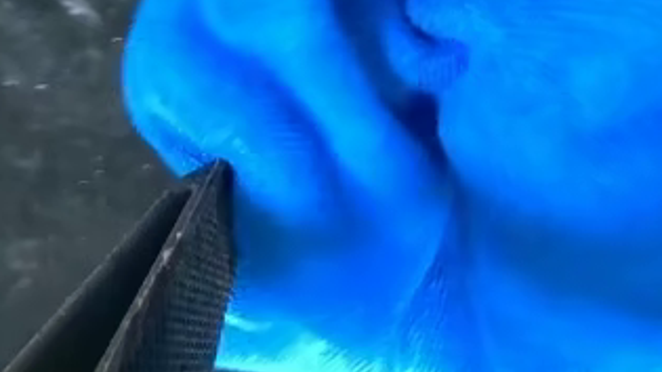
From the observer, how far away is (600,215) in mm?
98

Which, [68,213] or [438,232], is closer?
[438,232]

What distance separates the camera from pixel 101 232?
6.66 inches

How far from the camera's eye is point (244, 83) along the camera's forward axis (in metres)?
0.10

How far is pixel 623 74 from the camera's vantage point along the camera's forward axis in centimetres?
9.0

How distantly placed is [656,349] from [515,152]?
40 mm

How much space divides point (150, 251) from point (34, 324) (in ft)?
0.34

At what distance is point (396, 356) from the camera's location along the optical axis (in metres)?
0.12

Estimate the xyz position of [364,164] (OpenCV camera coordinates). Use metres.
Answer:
(0.006, -0.003, 0.105)

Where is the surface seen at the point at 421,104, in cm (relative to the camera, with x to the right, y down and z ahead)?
(1.4, -1.3, 10.4)

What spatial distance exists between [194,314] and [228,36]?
4.0cm

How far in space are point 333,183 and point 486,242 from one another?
2.6 cm

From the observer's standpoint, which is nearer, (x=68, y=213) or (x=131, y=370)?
(x=131, y=370)

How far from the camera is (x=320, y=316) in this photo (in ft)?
0.38

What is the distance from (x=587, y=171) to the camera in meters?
0.10

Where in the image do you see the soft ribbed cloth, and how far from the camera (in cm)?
(515, 133), 9.8 cm

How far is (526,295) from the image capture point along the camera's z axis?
10.6 centimetres

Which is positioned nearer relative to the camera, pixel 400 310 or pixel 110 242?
pixel 400 310
